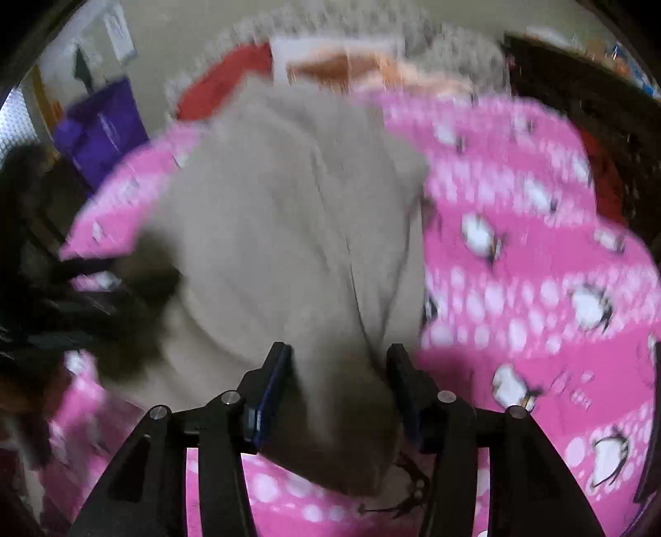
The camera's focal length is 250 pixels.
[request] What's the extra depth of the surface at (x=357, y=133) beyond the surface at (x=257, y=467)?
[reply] Just about 34 millimetres.
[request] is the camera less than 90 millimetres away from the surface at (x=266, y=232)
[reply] No
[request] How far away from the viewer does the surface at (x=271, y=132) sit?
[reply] Close to 173 millimetres.
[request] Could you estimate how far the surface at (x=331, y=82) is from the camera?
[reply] 501 millimetres from the camera.
